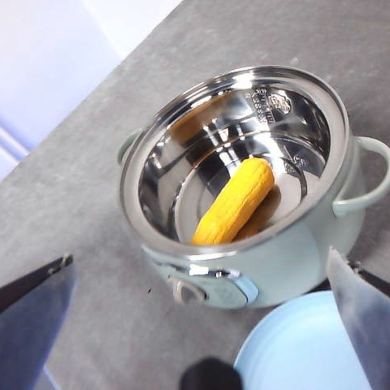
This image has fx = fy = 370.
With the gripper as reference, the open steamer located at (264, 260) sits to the right.
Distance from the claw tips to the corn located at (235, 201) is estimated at 25.0 cm.
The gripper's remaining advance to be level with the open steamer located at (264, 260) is 14.7 cm.
